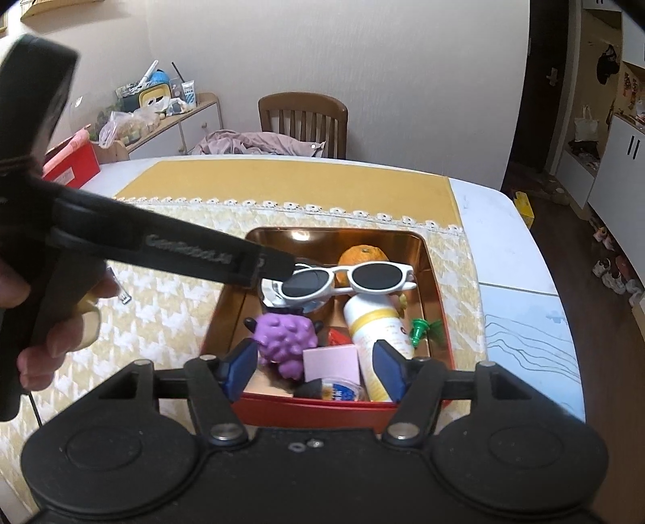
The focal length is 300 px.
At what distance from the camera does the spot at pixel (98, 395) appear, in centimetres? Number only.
5.9
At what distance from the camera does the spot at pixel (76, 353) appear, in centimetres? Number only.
26.7
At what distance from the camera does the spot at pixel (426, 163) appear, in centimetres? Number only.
116.4
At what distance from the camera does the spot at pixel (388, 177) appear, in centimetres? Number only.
51.1
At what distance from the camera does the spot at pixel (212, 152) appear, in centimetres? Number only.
97.2
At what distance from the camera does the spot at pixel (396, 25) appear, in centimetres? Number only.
79.3
